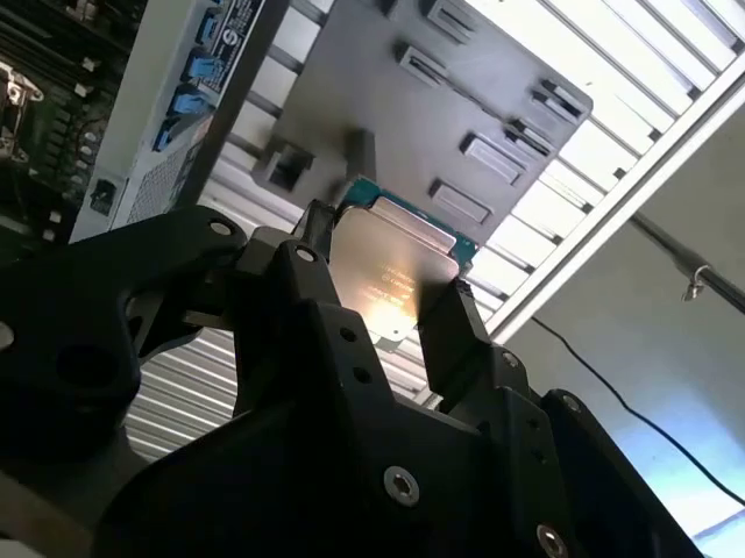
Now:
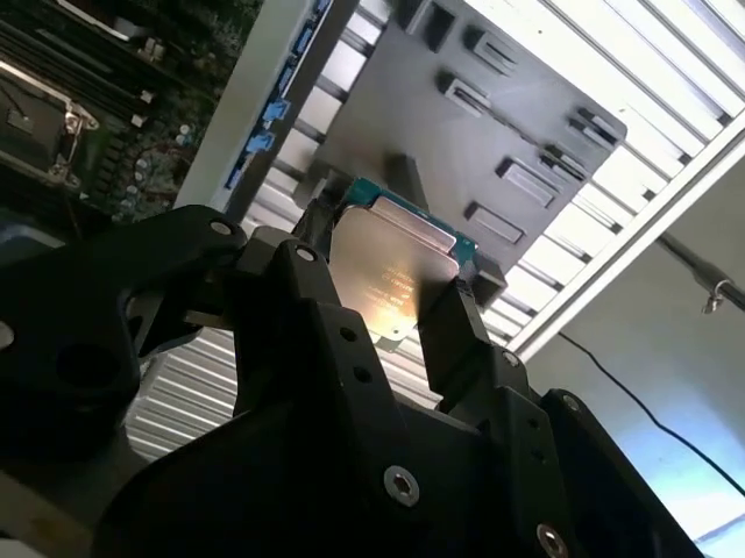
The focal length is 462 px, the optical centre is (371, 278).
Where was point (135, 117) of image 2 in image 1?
[78, 87]
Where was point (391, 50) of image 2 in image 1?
[346, 18]
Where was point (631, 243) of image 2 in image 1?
[603, 223]
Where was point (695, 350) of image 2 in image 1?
[688, 346]
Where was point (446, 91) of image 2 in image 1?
[401, 60]
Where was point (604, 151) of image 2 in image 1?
[569, 125]
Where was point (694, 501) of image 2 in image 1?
[688, 499]
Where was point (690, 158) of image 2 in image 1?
[660, 134]
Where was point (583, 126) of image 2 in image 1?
[546, 98]
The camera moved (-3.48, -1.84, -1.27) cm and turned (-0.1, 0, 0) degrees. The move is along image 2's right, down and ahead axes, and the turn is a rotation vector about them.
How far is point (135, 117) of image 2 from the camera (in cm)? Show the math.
In image 1: (78, 87)
Lens distortion: small
Corrected for the turn = (78, 87) rotated by (0.1, 0, 0) degrees = (78, 86)
Disparity in x = 78 - 135 = -57 px
Pixels from centre = 78 - 371 = -293 px
Depth = (focal length * move right - pixels from centre * move ahead) / disparity = (462 * (-3.48) - (-293) * (-1.27)) / (-57) = (-1607.76 - 372.11) / (-57) = -1979.87 / (-57) = 34.7 cm
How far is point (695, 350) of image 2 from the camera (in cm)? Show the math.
In image 1: (688, 346)
Lens distortion: small
Corrected for the turn = (688, 346) rotated by (0.1, 0, 0) degrees = (688, 345)
Disparity in x = 688 - 695 = -7 px, too small to triangulate
Depth ~ 163.4 cm
